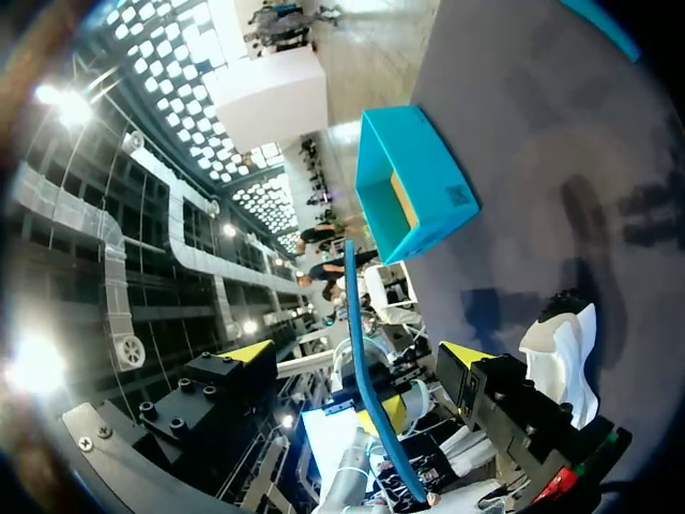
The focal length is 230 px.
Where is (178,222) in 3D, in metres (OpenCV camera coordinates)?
(-4.611, -1.058, 4.382)

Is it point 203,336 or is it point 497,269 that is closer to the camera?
point 497,269

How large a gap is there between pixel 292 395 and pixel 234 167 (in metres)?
7.514

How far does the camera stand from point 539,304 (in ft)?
0.932

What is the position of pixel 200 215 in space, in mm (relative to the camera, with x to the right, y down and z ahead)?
(-4784, -1452, 5569)

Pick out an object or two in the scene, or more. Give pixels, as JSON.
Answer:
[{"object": "insole", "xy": [358, 320]}, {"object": "shoe", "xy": [561, 360]}]

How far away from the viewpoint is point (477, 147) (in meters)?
0.324

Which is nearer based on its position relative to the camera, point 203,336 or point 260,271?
point 203,336

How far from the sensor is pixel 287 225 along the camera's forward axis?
7.615 m

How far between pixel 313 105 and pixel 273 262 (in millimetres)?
5209

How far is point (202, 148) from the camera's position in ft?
16.153

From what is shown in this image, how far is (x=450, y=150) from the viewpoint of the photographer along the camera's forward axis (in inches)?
15.91

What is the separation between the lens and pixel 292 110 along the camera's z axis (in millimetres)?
4331

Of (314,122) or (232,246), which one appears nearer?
(314,122)

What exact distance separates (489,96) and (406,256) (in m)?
0.486

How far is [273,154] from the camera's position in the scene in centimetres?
626.3

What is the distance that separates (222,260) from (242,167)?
3.071m

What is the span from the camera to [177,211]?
437.7cm
